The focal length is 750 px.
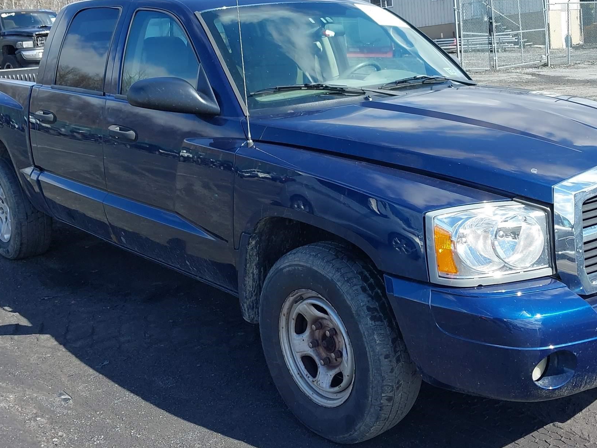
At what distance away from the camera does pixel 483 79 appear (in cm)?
2073

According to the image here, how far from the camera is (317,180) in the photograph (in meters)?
3.04

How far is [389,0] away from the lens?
152 ft

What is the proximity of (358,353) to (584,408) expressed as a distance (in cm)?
122

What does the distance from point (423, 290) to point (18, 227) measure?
3995 mm

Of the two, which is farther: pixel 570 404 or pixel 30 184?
pixel 30 184

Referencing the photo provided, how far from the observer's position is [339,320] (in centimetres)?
304

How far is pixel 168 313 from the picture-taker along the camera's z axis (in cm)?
487

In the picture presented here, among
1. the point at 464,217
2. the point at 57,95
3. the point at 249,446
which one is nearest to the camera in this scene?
the point at 464,217

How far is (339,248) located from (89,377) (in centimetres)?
174

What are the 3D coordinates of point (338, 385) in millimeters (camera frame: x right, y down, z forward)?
(174, 695, 3259)

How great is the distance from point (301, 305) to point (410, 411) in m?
0.77

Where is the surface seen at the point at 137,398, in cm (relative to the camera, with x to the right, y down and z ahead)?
(-79, 86, 380)

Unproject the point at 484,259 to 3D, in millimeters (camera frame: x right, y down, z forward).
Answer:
(672, 128, 2682)

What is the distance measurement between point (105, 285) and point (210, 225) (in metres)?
2.04

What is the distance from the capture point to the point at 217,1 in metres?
4.05

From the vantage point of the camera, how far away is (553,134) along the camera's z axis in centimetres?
307

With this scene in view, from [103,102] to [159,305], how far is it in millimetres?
1394

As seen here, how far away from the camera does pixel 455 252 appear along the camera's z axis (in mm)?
2666

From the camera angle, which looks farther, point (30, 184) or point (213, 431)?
point (30, 184)

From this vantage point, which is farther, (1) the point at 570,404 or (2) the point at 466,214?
(1) the point at 570,404

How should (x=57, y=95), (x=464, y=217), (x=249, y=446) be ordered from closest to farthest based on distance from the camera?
(x=464, y=217) < (x=249, y=446) < (x=57, y=95)

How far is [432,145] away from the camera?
9.72 ft
